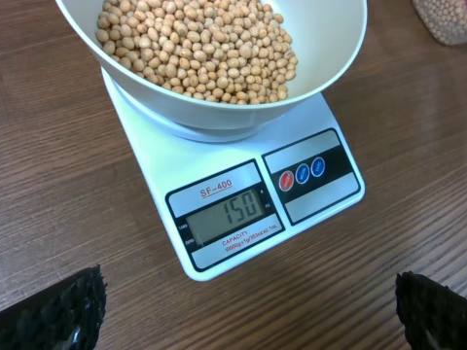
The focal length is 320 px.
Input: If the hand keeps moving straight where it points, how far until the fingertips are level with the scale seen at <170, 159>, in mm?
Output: Roughly 123 mm.
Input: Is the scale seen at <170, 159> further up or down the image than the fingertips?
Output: In the image, the scale seen at <170, 159> appears further up.
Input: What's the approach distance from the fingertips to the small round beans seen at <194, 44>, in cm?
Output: About 13.9 cm along the axis.
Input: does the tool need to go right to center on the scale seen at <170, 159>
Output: Nope
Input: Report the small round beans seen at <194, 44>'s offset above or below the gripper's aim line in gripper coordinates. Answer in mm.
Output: Move 60 mm up.
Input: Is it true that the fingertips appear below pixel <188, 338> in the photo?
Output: Nope.
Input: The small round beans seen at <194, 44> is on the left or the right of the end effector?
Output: left
